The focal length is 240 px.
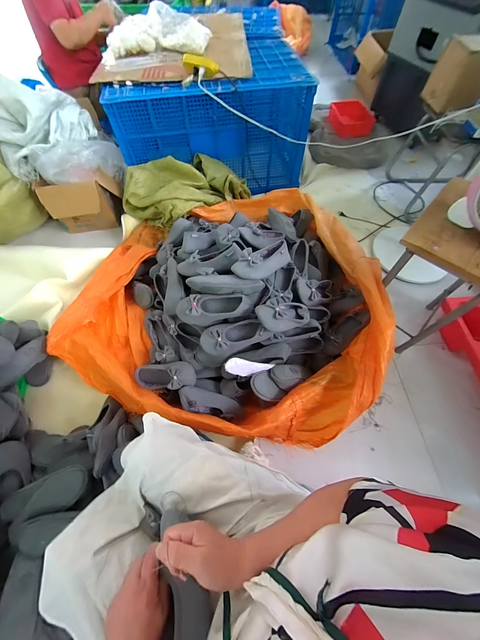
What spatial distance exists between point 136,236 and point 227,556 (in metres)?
1.335

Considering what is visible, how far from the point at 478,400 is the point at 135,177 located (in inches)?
70.80

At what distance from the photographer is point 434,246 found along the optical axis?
690 millimetres

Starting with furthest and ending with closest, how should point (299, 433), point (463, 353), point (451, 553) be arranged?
point (463, 353) → point (299, 433) → point (451, 553)

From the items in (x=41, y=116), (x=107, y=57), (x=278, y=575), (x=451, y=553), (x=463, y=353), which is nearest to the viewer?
(x=451, y=553)

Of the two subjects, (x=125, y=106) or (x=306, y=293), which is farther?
(x=125, y=106)

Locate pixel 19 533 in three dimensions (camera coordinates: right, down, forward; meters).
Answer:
(-0.603, 0.583, 0.676)

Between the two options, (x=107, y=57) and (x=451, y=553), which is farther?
(x=107, y=57)

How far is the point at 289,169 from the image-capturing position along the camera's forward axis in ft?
5.003

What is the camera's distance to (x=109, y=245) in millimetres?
1439

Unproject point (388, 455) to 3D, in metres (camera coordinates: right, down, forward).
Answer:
(0.533, 0.486, 0.885)

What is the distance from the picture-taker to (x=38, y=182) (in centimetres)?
120.4

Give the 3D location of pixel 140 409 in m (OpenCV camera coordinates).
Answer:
(-0.327, 0.293, 0.805)

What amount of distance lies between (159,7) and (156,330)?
1744 millimetres

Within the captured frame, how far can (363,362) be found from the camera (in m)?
0.766

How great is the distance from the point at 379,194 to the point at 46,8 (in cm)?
206.2

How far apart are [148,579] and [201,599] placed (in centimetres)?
8.5

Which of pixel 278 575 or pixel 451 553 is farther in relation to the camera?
pixel 278 575

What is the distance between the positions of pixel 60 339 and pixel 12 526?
559 mm

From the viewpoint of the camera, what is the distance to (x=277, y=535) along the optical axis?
1.119 ft

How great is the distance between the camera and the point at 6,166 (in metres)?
1.124

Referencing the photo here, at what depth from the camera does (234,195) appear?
1.256m

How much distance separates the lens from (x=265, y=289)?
84.6 centimetres
